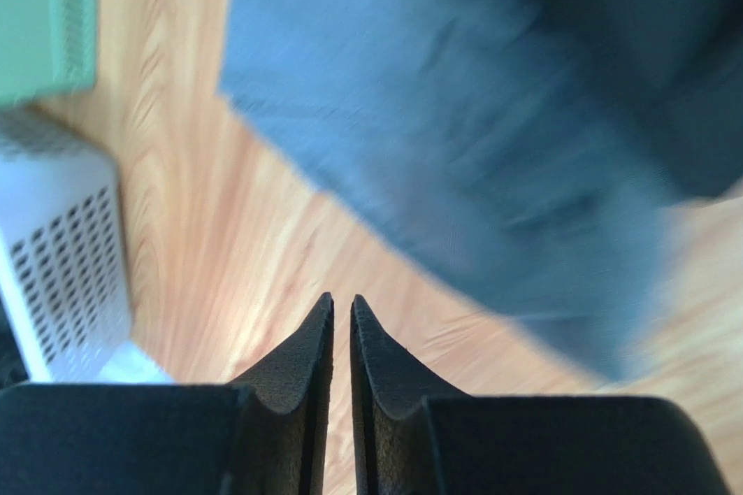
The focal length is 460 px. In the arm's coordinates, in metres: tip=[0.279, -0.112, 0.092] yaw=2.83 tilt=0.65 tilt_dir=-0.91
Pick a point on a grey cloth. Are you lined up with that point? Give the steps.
Grey cloth: pixel (411, 90)
Where the gripper would land if it went straight down: (427, 223)
Gap right in the image ≈ -0.014 m
Gap up in the image ≈ 0.055 m
Image right, in the arm's axes = (cos(yaw), sin(yaw)) = (cos(2.83), sin(2.83)) = (-0.952, 0.307)
Image up, in the arm's axes = (-sin(yaw), cos(yaw)) = (-0.307, -0.952)
Move = gap right × image right + gap up × image up = -0.014 × (-0.952, 0.307) + 0.055 × (-0.307, -0.952) = (-0.004, -0.057) m
New position = tip + move = (0.279, -0.112) + (-0.004, -0.057) = (0.275, -0.169) m
Distance to move = √((-0.004)² + (-0.057)²) = 0.057 m
Lined up (within 0.02 m)? 0.057 ≥ 0.02, so no
